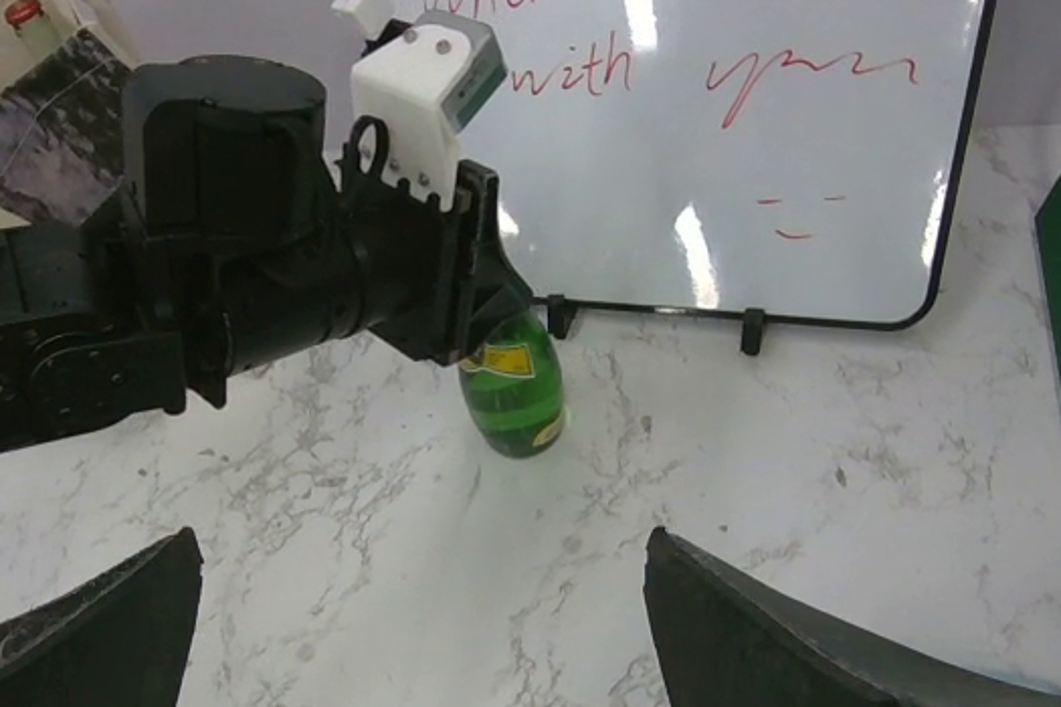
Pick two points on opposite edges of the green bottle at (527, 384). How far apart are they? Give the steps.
Physical size: about 6.7 cm
Endpoints: (470, 413), (560, 368)
Apparent size = sqrt((560 - 470)^2 + (413 - 368)^2) = 101 px
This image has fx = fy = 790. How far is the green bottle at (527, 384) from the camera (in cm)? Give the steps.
Distance = focal length * physical size / apparent size = 790 * 6.7 / 101 = 52.4 cm
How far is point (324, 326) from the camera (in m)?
0.34
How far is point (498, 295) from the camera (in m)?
0.43
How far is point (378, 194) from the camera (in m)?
0.37
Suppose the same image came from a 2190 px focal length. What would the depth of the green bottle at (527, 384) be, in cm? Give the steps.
Distance = focal length * physical size / apparent size = 2190 * 6.7 / 101 = 145.3 cm
